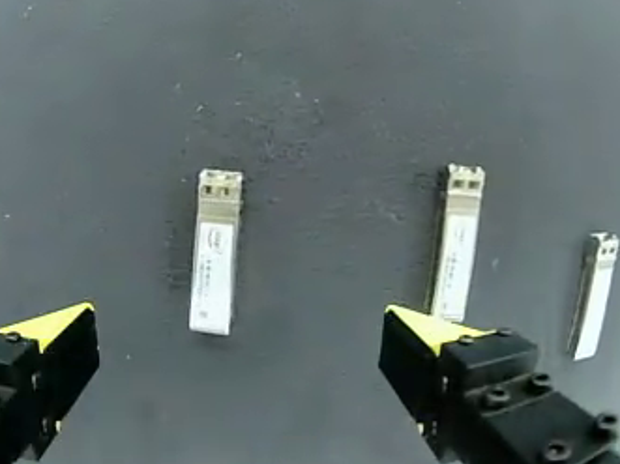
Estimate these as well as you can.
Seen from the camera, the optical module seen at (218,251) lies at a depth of 128 mm.
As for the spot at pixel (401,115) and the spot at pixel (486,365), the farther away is the spot at pixel (401,115).
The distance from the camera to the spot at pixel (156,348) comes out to 133 mm.
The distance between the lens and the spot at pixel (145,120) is 128 mm.
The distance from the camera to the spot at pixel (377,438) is 143 mm.
